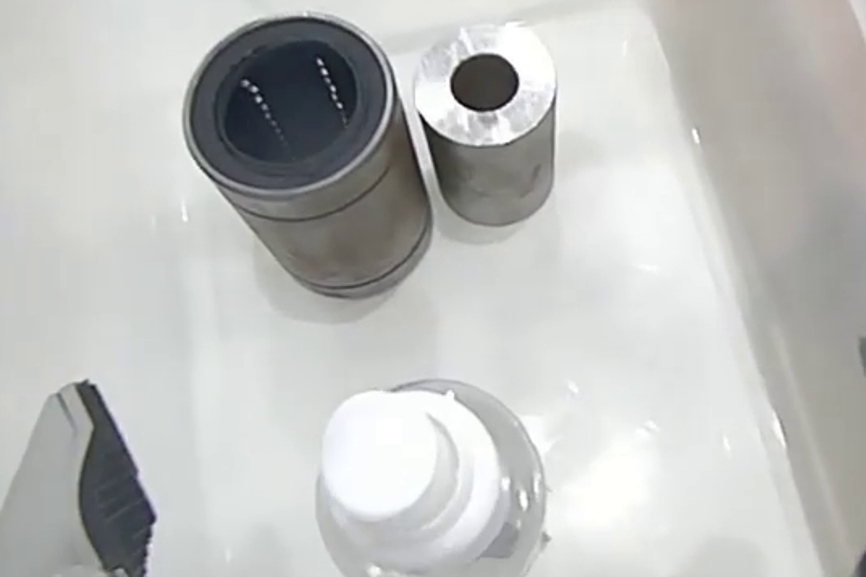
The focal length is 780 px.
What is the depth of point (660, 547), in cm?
21.9
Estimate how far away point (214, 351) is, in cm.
23.7
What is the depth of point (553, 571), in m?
0.218
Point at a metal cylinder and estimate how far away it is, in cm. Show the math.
Position in the image: (294, 120)
Endpoints: (231, 34), (414, 265)
Span in pixels = sqrt((414 - 231)**2 + (265 - 34)**2) = 295 px
Physical span ~ 7.8 cm
Distance = focal length * physical span / span in pixels = 780 * 7.8 / 295 = 20.6 cm
